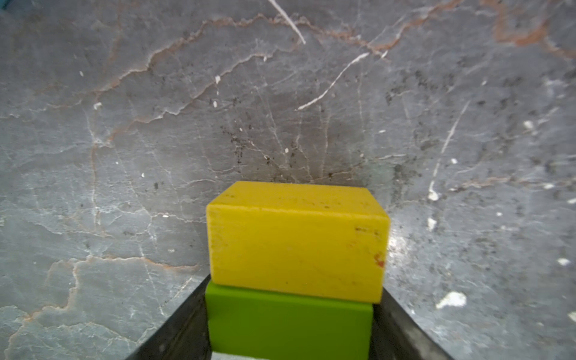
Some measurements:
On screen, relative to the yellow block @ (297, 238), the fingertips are lower.
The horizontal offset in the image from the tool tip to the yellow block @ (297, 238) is 0.003 metres to the right.
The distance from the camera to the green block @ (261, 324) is 0.071 metres.
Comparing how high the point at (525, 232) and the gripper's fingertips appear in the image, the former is higher.
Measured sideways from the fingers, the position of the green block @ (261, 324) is 0.009 metres to the left.
